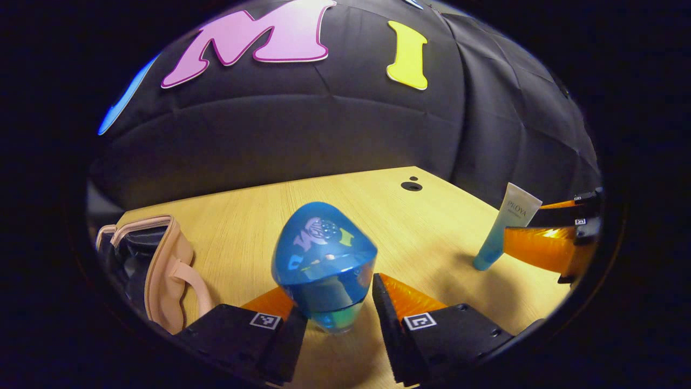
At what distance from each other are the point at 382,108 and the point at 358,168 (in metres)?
0.201

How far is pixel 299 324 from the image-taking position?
0.067 metres

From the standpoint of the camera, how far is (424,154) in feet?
1.784

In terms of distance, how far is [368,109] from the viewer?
1.238ft

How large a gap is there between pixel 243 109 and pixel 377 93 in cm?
31.6

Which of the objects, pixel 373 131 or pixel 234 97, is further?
pixel 373 131

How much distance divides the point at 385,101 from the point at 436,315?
18.65 inches

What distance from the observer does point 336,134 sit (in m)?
0.388

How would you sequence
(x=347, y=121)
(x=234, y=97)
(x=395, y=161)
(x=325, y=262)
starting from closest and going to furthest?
(x=325, y=262) → (x=234, y=97) → (x=347, y=121) → (x=395, y=161)

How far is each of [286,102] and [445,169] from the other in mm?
616

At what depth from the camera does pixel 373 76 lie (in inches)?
12.84

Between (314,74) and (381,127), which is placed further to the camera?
(381,127)

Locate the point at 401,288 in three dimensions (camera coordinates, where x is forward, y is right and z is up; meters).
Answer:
(0.106, 0.038, -0.074)

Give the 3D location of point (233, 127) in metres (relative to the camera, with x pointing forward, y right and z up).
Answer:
(0.281, -0.245, 0.171)

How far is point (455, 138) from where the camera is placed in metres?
0.557

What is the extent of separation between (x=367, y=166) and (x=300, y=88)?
0.303 meters

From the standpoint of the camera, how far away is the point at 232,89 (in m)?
0.233

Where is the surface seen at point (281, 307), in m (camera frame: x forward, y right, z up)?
(0.079, -0.040, -0.074)

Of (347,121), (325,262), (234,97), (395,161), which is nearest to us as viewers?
(325,262)

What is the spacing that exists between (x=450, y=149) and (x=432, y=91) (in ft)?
0.894

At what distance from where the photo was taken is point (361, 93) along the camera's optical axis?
13.57 inches

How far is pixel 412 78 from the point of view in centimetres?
35.8

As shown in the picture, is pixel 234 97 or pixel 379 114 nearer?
pixel 234 97
